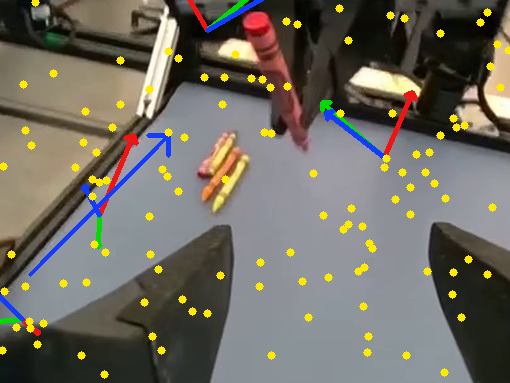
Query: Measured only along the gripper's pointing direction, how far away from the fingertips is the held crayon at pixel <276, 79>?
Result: 4 cm
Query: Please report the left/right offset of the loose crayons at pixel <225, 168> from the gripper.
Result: left 8 cm
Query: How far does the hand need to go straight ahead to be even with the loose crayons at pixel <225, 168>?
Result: 31 cm
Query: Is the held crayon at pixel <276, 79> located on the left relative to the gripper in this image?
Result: yes
